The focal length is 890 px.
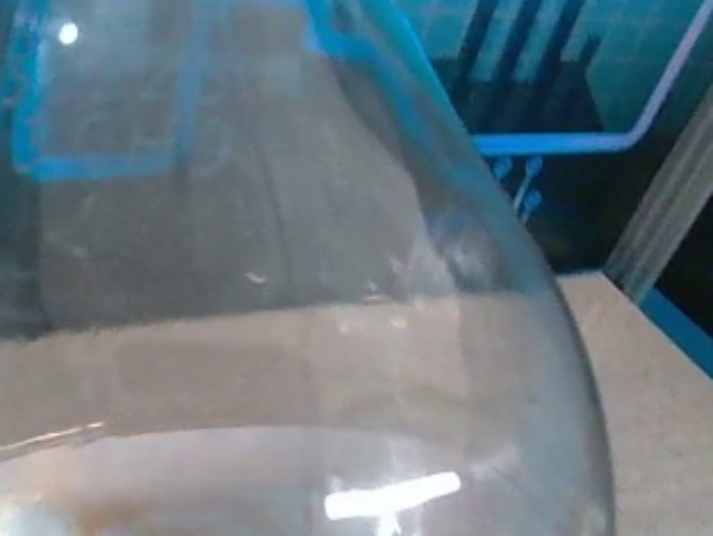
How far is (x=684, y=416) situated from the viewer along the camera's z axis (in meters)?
0.816

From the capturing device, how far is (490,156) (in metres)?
0.801

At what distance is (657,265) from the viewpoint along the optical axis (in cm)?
97.4

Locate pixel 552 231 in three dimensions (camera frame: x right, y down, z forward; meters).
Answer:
(0.189, -0.035, 0.917)

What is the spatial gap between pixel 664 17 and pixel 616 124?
10.2 cm

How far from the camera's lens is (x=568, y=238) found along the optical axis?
3.069 ft

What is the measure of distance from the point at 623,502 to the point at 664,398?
15.4 cm

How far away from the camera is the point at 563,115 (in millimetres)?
814

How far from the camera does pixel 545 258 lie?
3.078 feet

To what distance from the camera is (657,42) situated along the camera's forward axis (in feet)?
2.666

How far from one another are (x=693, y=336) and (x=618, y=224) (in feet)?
0.433

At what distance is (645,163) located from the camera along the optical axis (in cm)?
92.0

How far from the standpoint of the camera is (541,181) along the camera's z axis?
2.814ft

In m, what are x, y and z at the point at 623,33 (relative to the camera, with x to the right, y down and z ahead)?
(0.218, -0.195, 0.786)

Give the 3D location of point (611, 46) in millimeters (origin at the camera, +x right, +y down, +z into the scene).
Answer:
(210, -185, 789)
